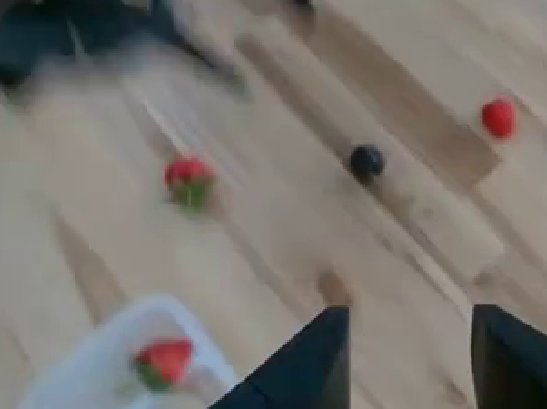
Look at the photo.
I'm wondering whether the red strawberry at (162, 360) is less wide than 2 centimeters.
no
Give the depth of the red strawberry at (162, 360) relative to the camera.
38.5 centimeters
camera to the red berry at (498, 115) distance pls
42.2 centimeters
